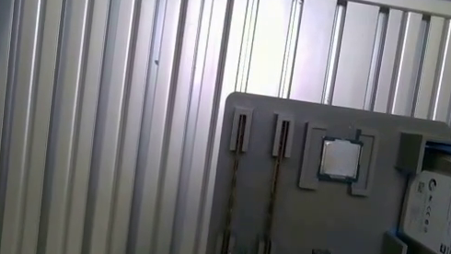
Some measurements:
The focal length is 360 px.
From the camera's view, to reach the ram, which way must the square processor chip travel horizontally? left
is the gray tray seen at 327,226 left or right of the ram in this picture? right
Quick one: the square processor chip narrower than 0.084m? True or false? true
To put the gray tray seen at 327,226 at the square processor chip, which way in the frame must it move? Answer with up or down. up
